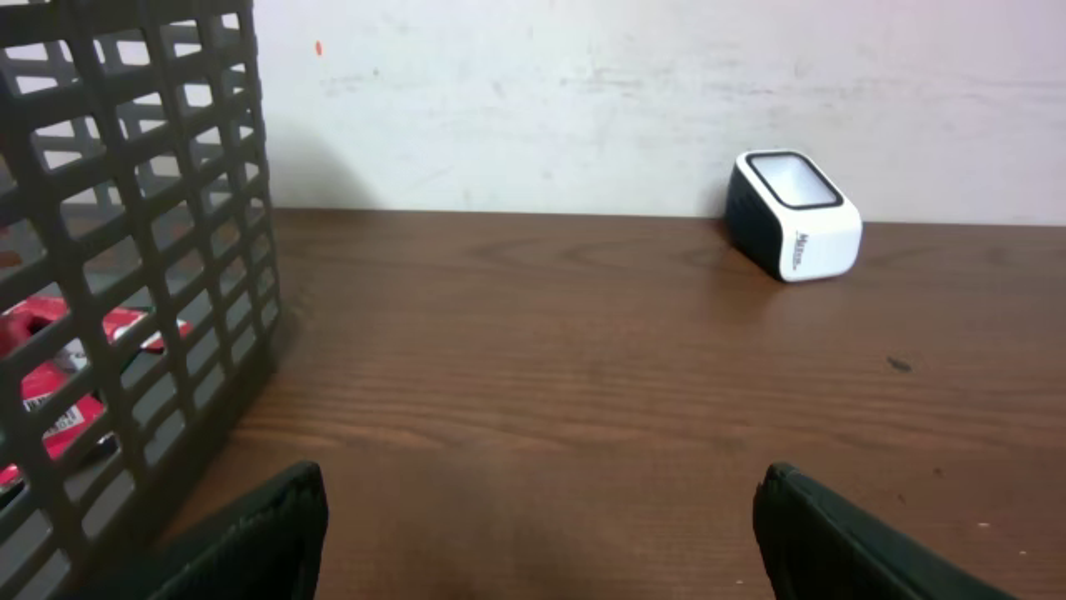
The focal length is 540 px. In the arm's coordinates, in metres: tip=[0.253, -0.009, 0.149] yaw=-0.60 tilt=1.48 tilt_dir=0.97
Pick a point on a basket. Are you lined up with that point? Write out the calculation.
Basket: at (135, 197)
Where the gripper would land if lowered vertically: below the picture
Error right in the picture ~ -0.150 m
Error up in the picture ~ 0.125 m
Picture right, in the arm's axes = (cos(yaw), sin(yaw)) = (cos(-0.60), sin(-0.60)) = (0.825, -0.565)
Picture up, in the arm's axes = (-sin(yaw), cos(yaw)) = (0.565, 0.825)
Move = error right * picture right + error up * picture up = -0.150 * (0.825, -0.565) + 0.125 * (0.565, 0.825) = (-0.053, 0.188) m
Goal = tip + move = (0.253, -0.009) + (-0.053, 0.188) = (0.200, 0.179) m
Distance to move = sqrt((-0.053)**2 + 0.188**2) = 0.195 m
Lined up (within 0.02 m)? 0.195 >= 0.02, so no
